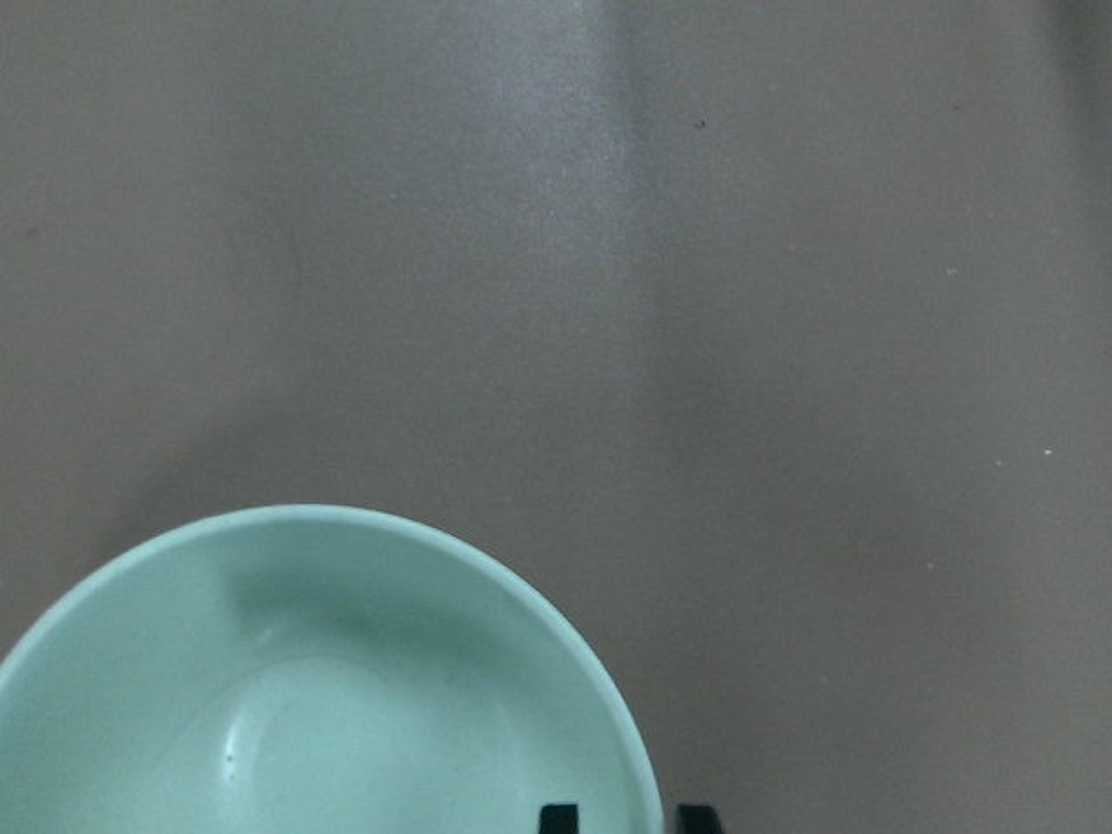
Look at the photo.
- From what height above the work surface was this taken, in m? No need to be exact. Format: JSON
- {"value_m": 0.21}
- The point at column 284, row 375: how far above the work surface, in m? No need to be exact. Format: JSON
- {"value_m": 0.00}
